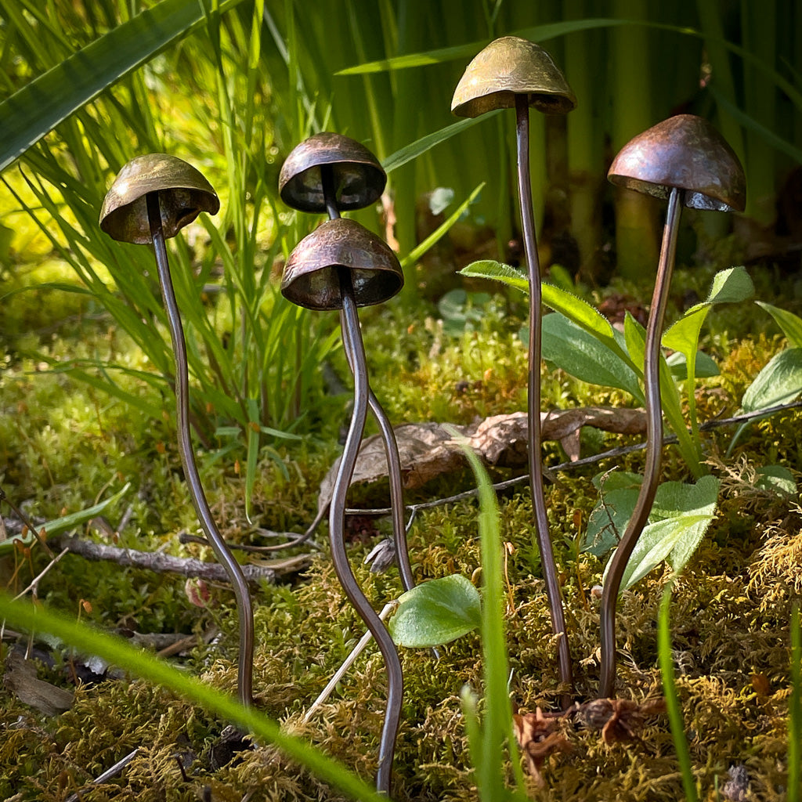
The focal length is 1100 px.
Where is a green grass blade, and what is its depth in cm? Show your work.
Pixel: (494, 648)
Edge pixels: (456, 433), (500, 799)
Span in pixels = √((500 − 456)² + (799 − 433)²) = 369 px
True span ≈ 6.5 cm
Depth = focal length × true span / span in pixels = 1100 × 6.5 / 369 = 19.4 cm
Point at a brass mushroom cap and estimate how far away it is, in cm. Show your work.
Pixel: (682, 165)
Edge pixels: (620, 151), (745, 179)
Span in pixels = √((745 − 620)² + (179 − 151)²) = 128 px
True span ≈ 2.7 cm
Depth = focal length × true span / span in pixels = 1100 × 2.7 / 128 = 23.2 cm
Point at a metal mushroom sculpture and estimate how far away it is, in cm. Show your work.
Pixel: (547, 94)
Edge pixels: (509, 36), (567, 700)
Span in pixels = √((567 − 509)² + (700 − 36)²) = 667 px
True span ≈ 15.0 cm
Depth = focal length × true span / span in pixels = 1100 × 15.0 / 667 = 24.7 cm
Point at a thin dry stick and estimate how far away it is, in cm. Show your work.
Pixel: (348, 663)
Edge pixels: (303, 721), (395, 601)
Span in pixels = √((395 − 303)² + (721 − 601)²) = 151 px
True span ≈ 3.5 cm
Depth = focal length × true span / span in pixels = 1100 × 3.5 / 151 = 25.5 cm
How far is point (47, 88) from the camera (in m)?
0.265
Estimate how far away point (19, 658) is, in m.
0.287
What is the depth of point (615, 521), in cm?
27.8
